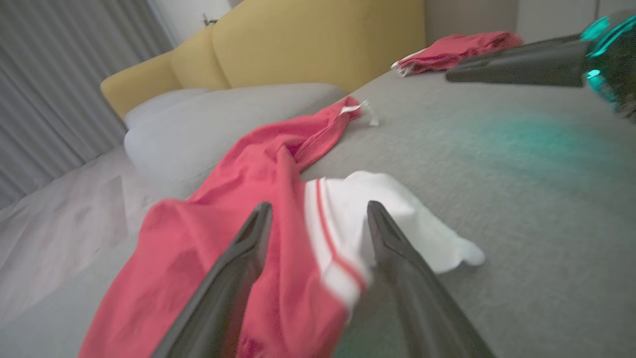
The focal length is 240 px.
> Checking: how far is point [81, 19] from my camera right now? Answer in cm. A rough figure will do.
The camera is 233 cm from point [81, 19].
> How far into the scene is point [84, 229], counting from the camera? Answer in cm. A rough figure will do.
Point [84, 229] sits about 126 cm away.
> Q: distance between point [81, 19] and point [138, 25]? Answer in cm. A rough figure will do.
Best guess: 52 cm.
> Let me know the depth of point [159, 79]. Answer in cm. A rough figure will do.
223 cm.
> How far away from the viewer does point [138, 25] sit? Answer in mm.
Estimated at 2643 mm.
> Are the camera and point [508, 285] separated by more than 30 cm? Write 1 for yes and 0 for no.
0
